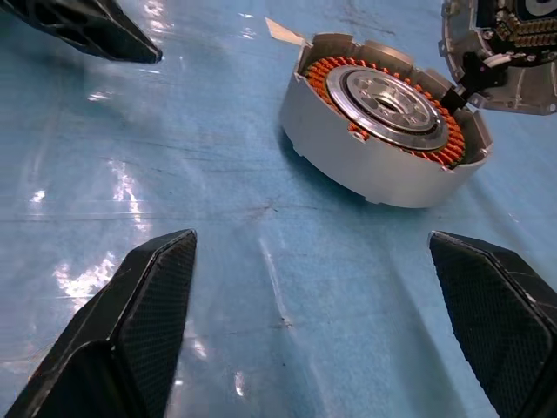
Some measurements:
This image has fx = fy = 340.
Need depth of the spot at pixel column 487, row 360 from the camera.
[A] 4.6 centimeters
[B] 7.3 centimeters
[B] 7.3 centimeters
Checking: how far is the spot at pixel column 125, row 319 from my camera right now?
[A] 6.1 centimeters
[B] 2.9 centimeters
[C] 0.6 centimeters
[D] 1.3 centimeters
[A] 6.1 centimeters
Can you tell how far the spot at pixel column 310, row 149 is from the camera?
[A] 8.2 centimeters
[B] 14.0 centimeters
[B] 14.0 centimeters
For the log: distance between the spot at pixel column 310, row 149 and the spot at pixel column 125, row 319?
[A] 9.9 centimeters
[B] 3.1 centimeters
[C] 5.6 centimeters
[A] 9.9 centimeters
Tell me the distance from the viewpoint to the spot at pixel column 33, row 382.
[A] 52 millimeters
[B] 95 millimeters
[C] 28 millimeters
[A] 52 millimeters
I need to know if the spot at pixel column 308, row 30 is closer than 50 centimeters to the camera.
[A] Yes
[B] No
[A] Yes
